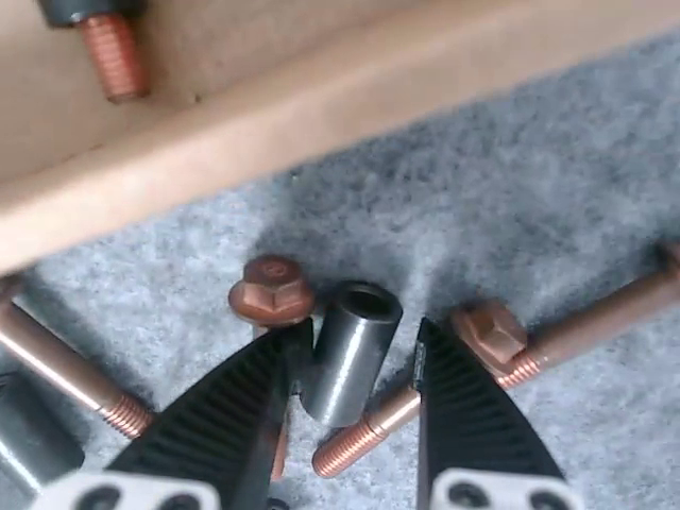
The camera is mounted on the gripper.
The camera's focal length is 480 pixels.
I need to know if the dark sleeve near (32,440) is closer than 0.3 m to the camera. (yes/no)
yes
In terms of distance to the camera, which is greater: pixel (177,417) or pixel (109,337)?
pixel (109,337)
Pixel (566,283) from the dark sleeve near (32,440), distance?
0.151 m
